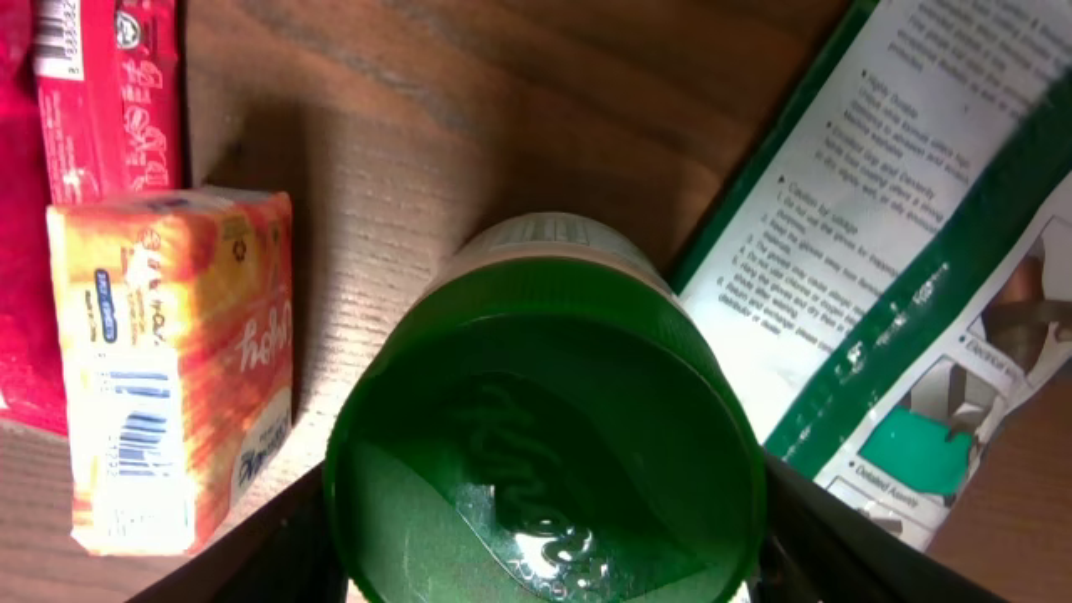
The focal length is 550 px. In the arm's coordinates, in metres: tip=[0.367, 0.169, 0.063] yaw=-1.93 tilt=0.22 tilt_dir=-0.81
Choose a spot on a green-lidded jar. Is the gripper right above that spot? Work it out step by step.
Green-lidded jar: pixel (545, 463)
Spot straight below the gripper: (529, 498)
Error right in the image ≈ 0.001 m
Error up in the image ≈ 0.014 m
Image right, in the arm's axes = (cos(yaw), sin(yaw)) = (cos(-1.93), sin(-1.93)) = (-0.352, -0.936)
Image up, in the arm's axes = (-sin(yaw), cos(yaw)) = (0.936, -0.352)
Move = error right × image right + error up × image up = 0.001 × (-0.352, -0.936) + 0.014 × (0.936, -0.352) = (0.013, -0.006) m
Goal = tip + move = (0.367, 0.169) + (0.013, -0.006) = (0.380, 0.163) m
Length of the move = √(0.013² + (-0.006)²) = 0.014 m
Lined up (within 0.02 m)? 0.014 < 0.02, so yes
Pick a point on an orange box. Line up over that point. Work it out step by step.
Orange box: pixel (173, 273)
Spot straight below the gripper: (529, 498)
Error right in the image ≈ -0.065 m
Error up in the image ≈ 0.037 m
Image right, in the arm's axes = (cos(yaw), sin(yaw)) = (cos(-1.93), sin(-1.93)) = (-0.352, -0.936)
Image up, in the arm's axes = (-sin(yaw), cos(yaw)) = (0.936, -0.352)
Move = error right × image right + error up × image up = -0.065 × (-0.352, -0.936) + 0.037 × (0.936, -0.352) = (0.058, 0.048) m
Goal = tip + move = (0.367, 0.169) + (0.058, 0.048) = (0.425, 0.217) m
Length of the move = √(0.058² + 0.048²) = 0.075 m
Lined up to begin with (within 0.02 m)? 0.075 ≥ 0.02, so no
